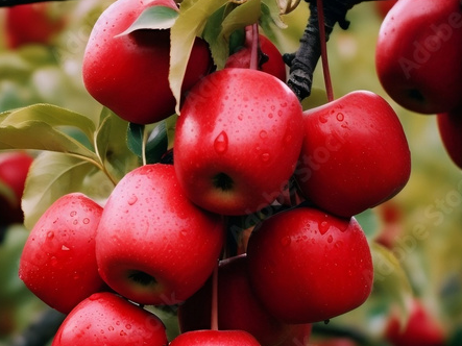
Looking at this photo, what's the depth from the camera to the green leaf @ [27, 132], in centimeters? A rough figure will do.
58 cm or so.
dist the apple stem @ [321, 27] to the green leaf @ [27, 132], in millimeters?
Approximately 163 mm.
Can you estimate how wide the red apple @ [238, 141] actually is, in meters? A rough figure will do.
The red apple @ [238, 141]: about 0.06 m.
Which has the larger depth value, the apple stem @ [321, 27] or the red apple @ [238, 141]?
Probably the apple stem.
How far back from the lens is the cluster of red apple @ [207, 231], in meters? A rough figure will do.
Depth: 0.53 m.
